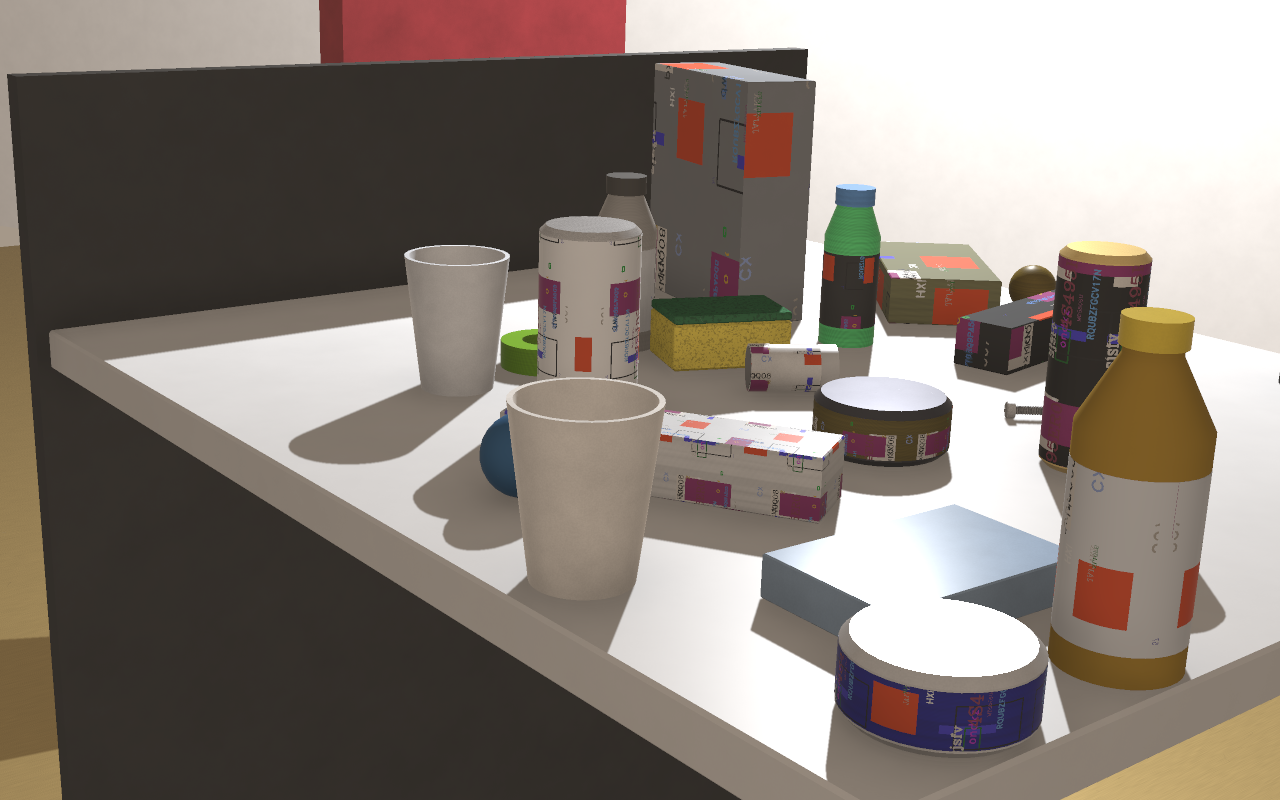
More than 50 cm between the camera and the bolt at 1019,410? Answer in JSON. -> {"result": true}
What's the distance from my viewpoint to the ball at 1030,282? Use cm. Answer in JSON. -> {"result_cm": 138.2}
Is it more than 30 cm from the camera to the bottle at 1134,512? Answer in JSON. -> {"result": true}
Depth check: is the can at 1086,331 in front of pixel 704,185 from the camera's point of view? Answer in JSON. -> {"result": true}
What's the distance to pixel 1258,339 from the camera position? Use cm. Answer in JSON. -> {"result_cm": 377.2}
Pixel 879,52 or pixel 646,405, farther from camera? Answer in JSON. -> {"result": "pixel 879,52"}
Depth estimate for pixel 1059,605, please. Use cm. Answer in JSON. -> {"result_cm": 72.9}
